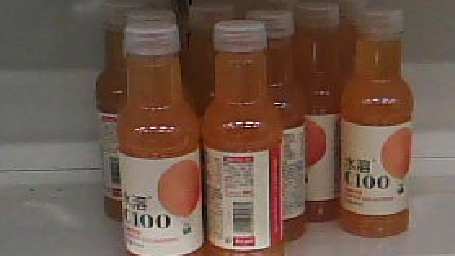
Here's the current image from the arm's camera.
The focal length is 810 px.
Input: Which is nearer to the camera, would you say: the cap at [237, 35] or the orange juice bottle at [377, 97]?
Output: cap
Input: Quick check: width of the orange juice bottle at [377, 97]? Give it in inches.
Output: 2.3
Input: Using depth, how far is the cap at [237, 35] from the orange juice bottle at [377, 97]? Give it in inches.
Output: 5.8
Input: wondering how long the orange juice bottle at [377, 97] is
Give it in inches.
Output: 7.7
